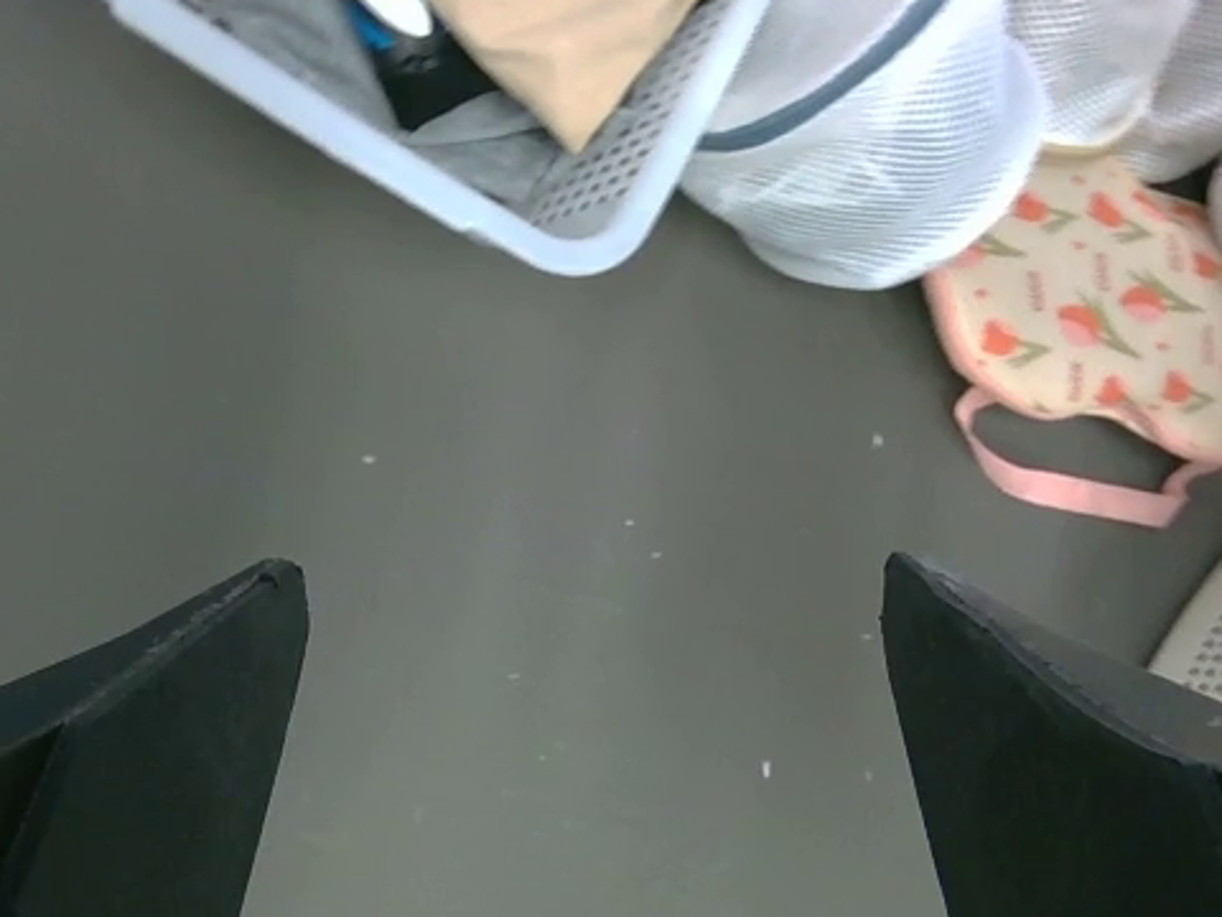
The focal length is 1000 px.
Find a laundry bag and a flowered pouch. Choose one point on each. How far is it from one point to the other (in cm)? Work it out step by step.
Laundry bag: pixel (871, 133), depth: about 41.6 cm
Flowered pouch: pixel (1098, 304), depth: about 54.4 cm
Gap across the image: about 17.1 cm
Depth gap = 54.4 - 41.6 = 12.8 cm
Distance = sqrt(gap across the image^2 + depth gap^2) = sqrt(17.1^2 + 12.8^2) = 21.4 cm
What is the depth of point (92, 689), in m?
0.094
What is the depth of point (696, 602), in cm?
49.9
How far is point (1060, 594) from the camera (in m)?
0.580
